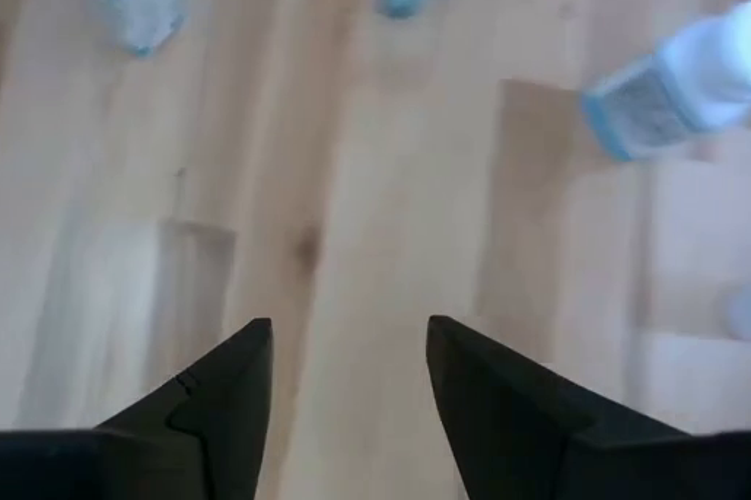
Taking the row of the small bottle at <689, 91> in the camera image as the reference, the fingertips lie below it.
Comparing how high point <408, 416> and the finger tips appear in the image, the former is lower.
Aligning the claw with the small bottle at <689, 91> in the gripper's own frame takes 16.1cm right and 5.4cm up.
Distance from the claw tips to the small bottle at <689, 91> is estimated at 21.2cm.
